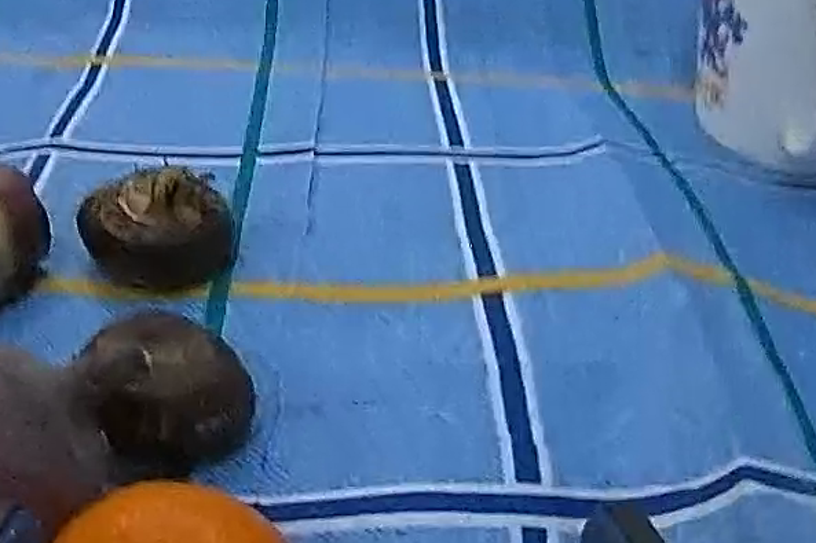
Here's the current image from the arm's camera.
Operator: When the dark round fruit @ (156,231) is dragged toward the photo's centre, which side of it trails, right or left?
1) right
2) left
Robot: 2
Operator: If this photo were flipped left-to-right, on which side would the dark round fruit @ (156,231) appear, left or right?
1) right
2) left
Robot: 1
